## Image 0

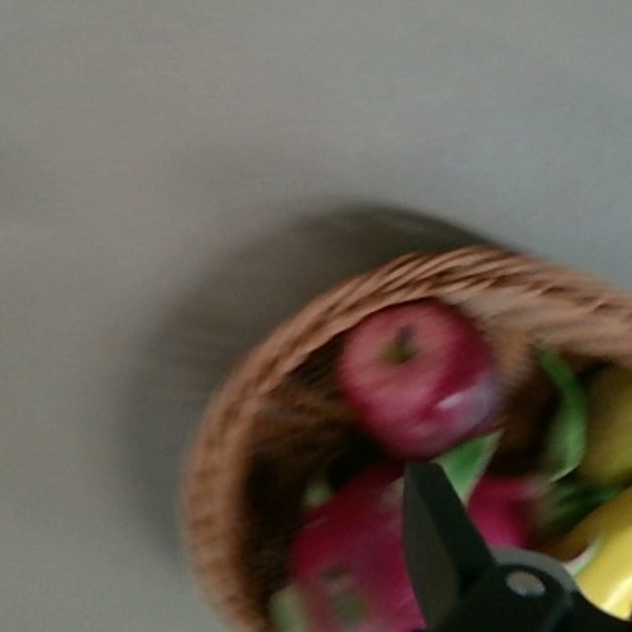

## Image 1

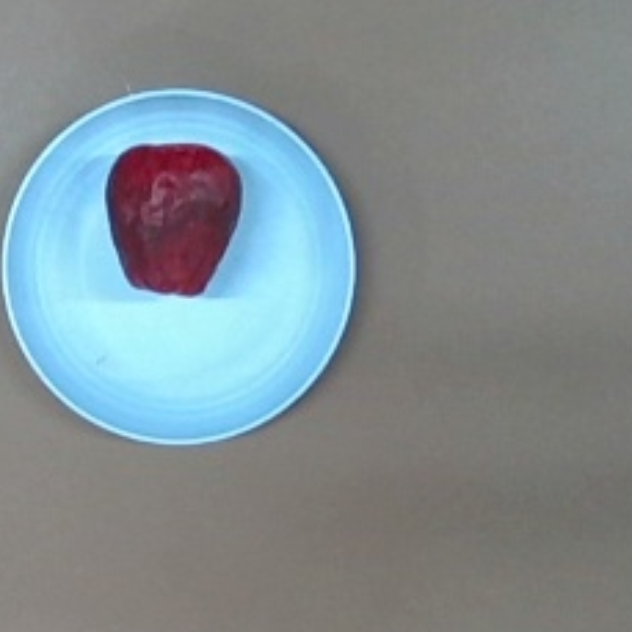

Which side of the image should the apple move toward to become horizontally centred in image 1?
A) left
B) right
B
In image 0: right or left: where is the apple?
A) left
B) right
B
